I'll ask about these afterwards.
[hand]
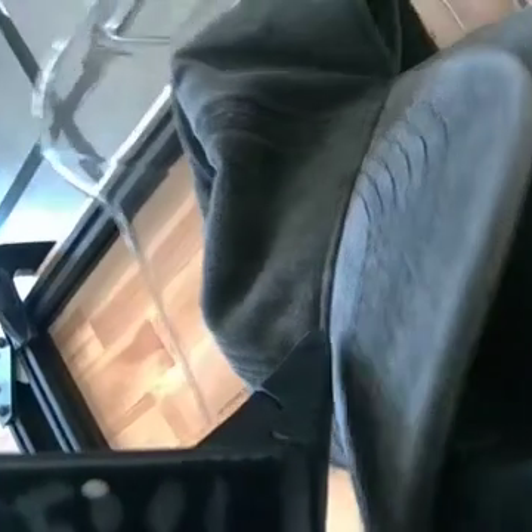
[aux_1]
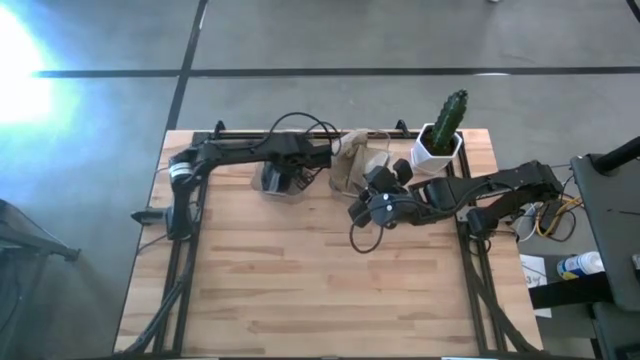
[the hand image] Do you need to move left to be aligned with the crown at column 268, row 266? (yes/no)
Yes.
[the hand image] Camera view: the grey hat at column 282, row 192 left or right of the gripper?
Left.
